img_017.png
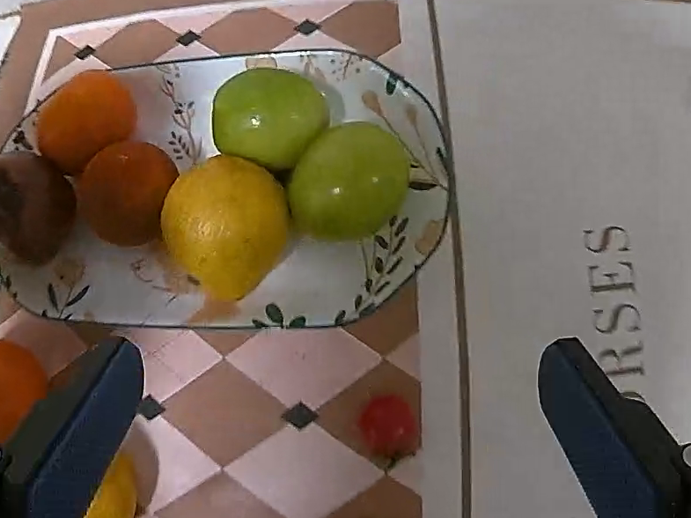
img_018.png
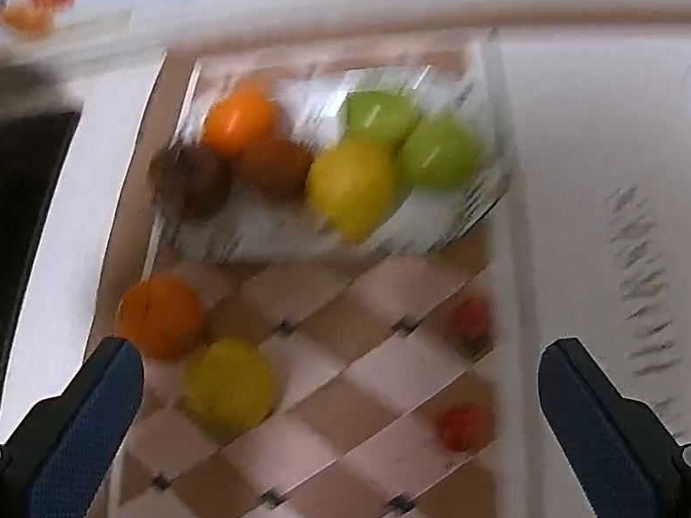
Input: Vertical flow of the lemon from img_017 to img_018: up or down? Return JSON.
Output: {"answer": "down"}
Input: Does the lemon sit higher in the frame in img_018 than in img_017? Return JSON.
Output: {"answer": "no"}
